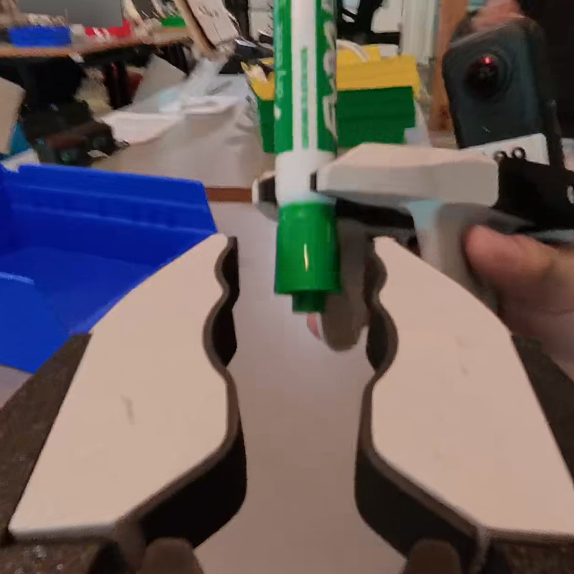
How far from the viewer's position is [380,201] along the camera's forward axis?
134mm

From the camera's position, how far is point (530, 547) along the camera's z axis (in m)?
0.059

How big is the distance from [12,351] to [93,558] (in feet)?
1.297

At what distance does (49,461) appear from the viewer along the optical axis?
7.1 centimetres

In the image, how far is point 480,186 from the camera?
5.49 inches

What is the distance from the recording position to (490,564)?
0.203ft

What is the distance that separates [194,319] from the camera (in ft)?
0.316

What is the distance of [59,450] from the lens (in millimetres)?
72

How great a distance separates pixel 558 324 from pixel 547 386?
12.5 cm

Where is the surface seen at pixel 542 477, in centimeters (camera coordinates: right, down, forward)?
(3.4, 2.6, 6.7)

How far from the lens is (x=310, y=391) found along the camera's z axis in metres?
0.381

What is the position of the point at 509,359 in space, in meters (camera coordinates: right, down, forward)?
(0.038, 0.012, 0.086)

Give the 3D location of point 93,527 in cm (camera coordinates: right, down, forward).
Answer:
(-2.4, 3.0, 6.3)

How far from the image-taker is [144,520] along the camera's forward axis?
64 mm
